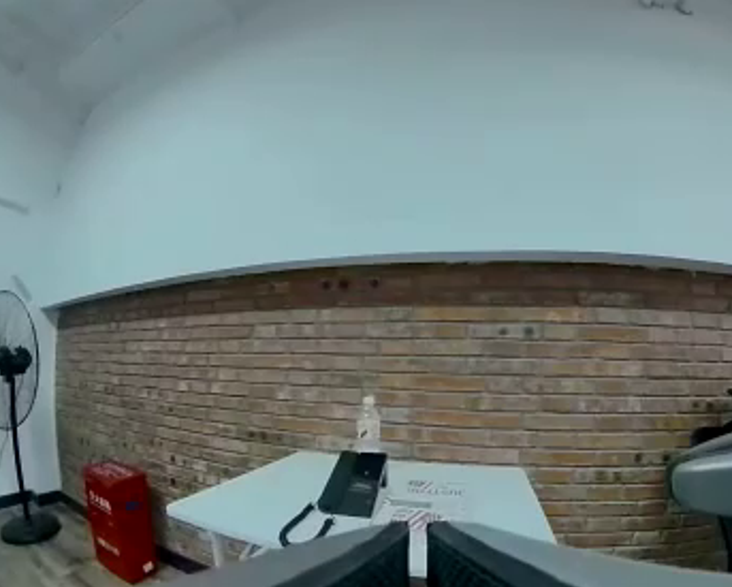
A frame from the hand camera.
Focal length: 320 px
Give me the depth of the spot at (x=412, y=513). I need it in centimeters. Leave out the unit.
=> 52.6
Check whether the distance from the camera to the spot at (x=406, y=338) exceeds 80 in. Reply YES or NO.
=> NO
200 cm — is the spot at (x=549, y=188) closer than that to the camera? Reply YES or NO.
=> YES
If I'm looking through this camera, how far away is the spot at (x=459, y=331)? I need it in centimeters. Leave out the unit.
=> 104.7
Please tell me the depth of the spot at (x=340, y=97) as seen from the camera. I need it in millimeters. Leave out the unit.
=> 1302
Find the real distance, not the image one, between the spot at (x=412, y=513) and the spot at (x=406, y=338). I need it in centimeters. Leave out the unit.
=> 64.1
